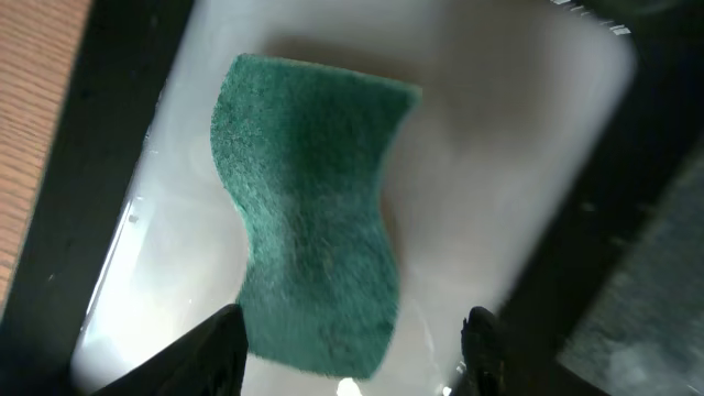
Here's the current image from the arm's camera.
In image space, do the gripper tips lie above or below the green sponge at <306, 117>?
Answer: The gripper tips appear below the green sponge at <306, 117> in the picture.
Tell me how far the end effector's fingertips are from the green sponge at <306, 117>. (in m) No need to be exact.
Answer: That's about 0.07 meters.
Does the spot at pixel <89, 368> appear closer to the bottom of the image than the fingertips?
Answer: Yes.
